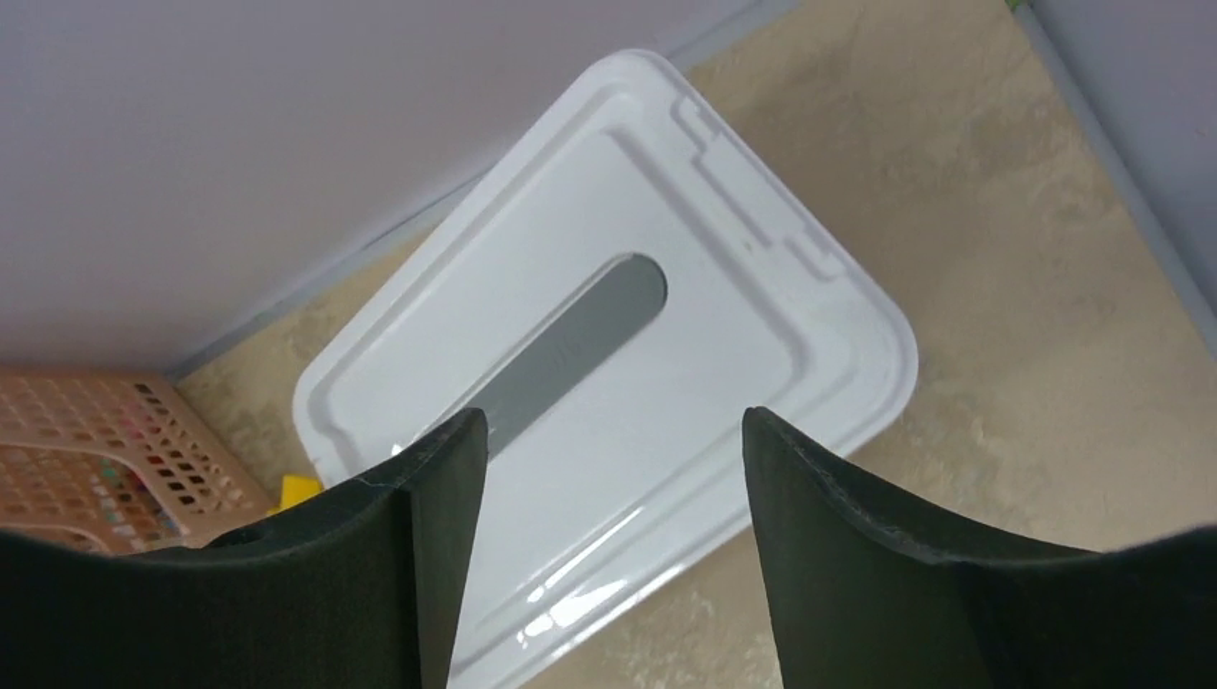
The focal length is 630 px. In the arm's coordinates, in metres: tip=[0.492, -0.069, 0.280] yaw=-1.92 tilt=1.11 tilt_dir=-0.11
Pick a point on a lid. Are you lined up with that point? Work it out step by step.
Lid: pixel (632, 297)
Spot straight below the gripper: (803, 438)
Offset right in the picture ≈ -0.045 m
Offset up in the picture ≈ 0.059 m
Picture right, in the arm's axes = (cos(yaw), sin(yaw)) = (cos(-1.92), sin(-1.92)) = (-0.342, -0.940)
Picture up, in the arm's axes = (-sin(yaw), cos(yaw)) = (0.940, -0.342)
Move = offset right × picture right + offset up × picture up = -0.045 × (-0.342, -0.940) + 0.059 × (0.940, -0.342) = (0.071, 0.022) m
Goal = tip + move = (0.492, -0.069) + (0.071, 0.022) = (0.563, -0.047) m
Length of the move = √(0.071² + 0.022²) = 0.074 m
Lined up (within 0.02 m)? 0.074 ≥ 0.02, so no
